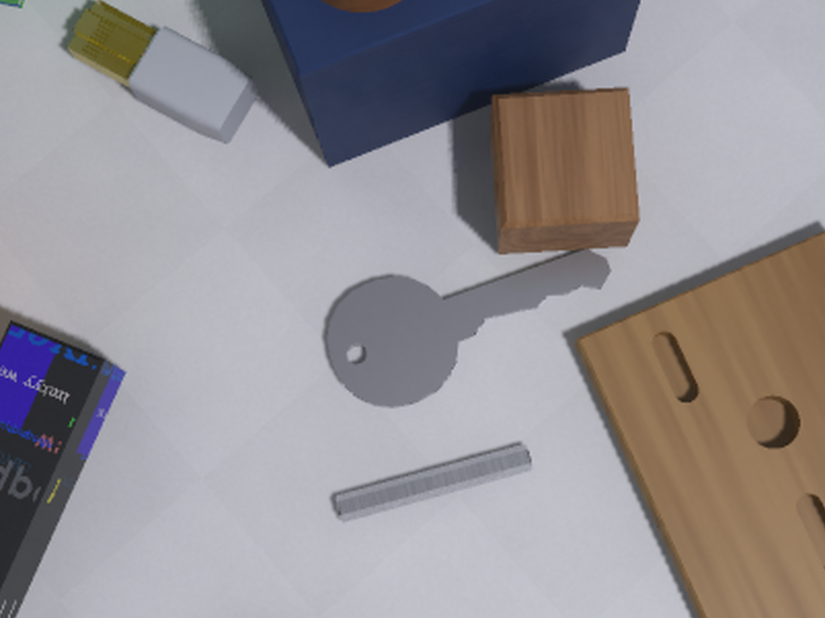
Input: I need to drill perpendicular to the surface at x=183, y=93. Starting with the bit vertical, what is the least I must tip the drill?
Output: About 2 deg
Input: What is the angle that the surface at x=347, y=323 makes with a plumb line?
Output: About 90 deg
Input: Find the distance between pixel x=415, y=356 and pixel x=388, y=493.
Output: About 0.027 meters
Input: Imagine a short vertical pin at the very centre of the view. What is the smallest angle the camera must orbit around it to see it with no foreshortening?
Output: About 80 deg
